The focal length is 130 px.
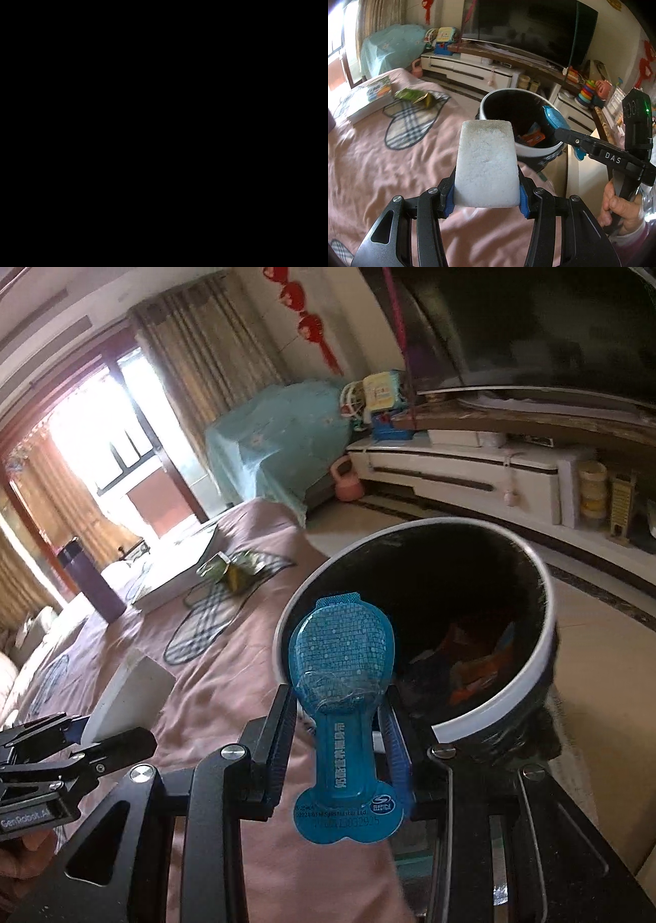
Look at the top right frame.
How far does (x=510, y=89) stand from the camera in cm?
32.4

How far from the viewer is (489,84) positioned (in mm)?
1070

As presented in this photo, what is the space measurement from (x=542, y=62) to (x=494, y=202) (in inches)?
46.09

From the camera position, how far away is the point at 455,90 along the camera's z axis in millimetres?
1247

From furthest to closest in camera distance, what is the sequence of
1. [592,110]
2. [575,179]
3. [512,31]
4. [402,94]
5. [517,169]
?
[512,31] > [592,110] > [575,179] > [402,94] > [517,169]

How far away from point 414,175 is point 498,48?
48.91 inches

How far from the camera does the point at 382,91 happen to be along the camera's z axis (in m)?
0.260

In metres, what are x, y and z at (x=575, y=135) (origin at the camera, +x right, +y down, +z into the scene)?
(0.117, 0.001, 0.135)

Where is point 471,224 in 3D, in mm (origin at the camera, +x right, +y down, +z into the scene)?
(-18, 117, 134)

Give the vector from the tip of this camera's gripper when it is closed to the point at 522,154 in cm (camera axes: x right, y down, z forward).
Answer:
(6.4, -0.2, 7.9)

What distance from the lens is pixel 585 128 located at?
33.43 inches

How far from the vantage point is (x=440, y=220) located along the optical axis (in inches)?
5.17

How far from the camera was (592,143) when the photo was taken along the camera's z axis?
108mm

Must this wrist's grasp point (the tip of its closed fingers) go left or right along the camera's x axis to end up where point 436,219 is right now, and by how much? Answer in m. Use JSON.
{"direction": "left", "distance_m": 0.028}

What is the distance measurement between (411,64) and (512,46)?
1.210 m

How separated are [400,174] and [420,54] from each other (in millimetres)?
1663

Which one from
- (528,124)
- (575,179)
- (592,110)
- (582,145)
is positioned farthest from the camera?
(592,110)

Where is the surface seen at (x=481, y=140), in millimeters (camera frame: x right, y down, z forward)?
(-4, 5, 107)

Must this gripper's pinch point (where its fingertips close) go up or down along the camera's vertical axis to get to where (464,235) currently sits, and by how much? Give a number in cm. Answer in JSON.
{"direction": "down", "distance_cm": 9.3}

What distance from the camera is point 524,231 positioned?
13.4 cm

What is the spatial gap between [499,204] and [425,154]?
164 millimetres

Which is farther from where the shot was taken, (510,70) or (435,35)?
(435,35)

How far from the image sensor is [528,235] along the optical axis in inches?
5.12

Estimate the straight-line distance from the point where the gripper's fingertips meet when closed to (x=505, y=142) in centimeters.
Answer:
4.2

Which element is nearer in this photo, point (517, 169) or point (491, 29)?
point (517, 169)

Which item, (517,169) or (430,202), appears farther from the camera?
(517,169)
